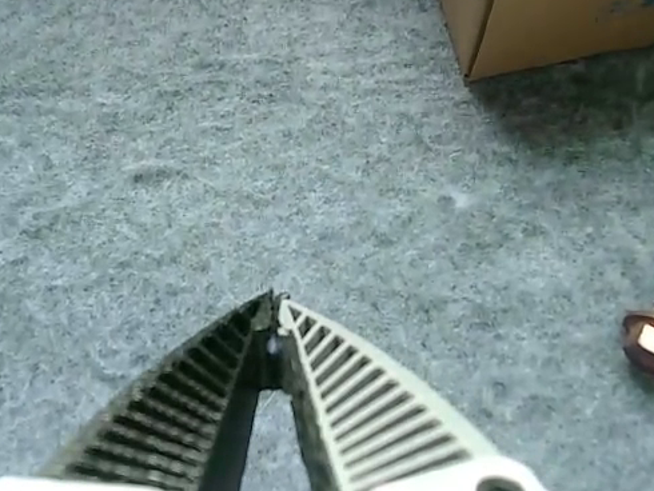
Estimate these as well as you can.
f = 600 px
Which one is farther, camera-wise: the point at (298, 36) or the point at (423, 415)?
[a] the point at (423, 415) [b] the point at (298, 36)
=> b
what is distance of the point at (83, 222) to the camera
[a] 18.5 centimetres [b] 12.9 centimetres
=> a
How long would a straight line from the point at (122, 455) to the point at (83, 222) be?
[a] 18.5 centimetres [b] 11.5 centimetres
=> b
Is the point at (607, 391) less than 9 centimetres from the camera?
[a] Yes [b] No
=> b
Distance from the point at (68, 484) to the point at (298, 36)?
[a] 5.8 centimetres [b] 15.7 centimetres [c] 9.6 centimetres
=> b
Which is closer to the camera if you compare the point at (453, 296) and the point at (68, 484)?
[a] the point at (68, 484) [b] the point at (453, 296)
=> a
What's the camera depth reading for the point at (122, 455)?
[a] 8.6 centimetres [b] 18.3 centimetres
=> a
